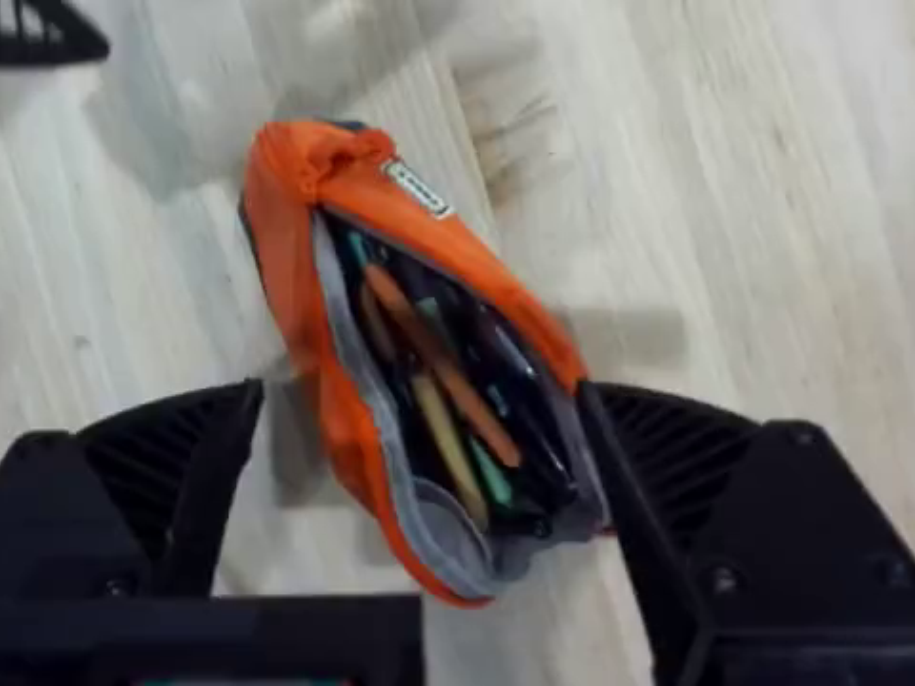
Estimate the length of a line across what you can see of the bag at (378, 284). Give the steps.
True span ~ 21.9 cm
Edges: (279, 122), (540, 550)
Apparent span = sqrt((540 - 279)**2 + (550 - 122)**2) = 501 px
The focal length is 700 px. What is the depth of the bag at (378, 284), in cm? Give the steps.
Distance from the camera = focal length * true span / apparent span = 700 * 21.9 / 501 = 30.6 cm
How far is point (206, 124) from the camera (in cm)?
35.4
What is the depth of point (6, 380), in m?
0.363
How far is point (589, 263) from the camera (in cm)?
35.1
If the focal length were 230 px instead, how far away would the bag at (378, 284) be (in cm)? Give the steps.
Distance from the camera = focal length * true span / apparent span = 230 * 21.9 / 501 = 10.1 cm
